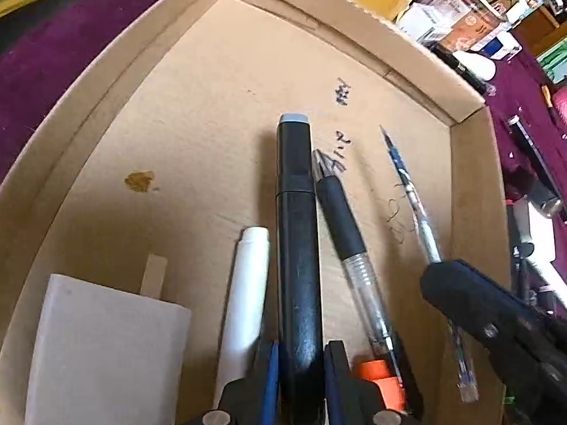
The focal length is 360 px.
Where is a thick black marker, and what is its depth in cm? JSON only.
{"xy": [297, 238], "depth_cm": 12.5}
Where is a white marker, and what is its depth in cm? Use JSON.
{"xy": [246, 296], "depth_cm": 12.5}
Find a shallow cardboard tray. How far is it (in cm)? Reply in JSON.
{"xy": [200, 14], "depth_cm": 16.6}
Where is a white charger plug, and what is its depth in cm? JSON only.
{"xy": [101, 371], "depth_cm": 8.3}
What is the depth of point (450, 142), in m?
0.240
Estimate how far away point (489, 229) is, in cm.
18.5
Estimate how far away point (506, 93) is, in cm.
38.0
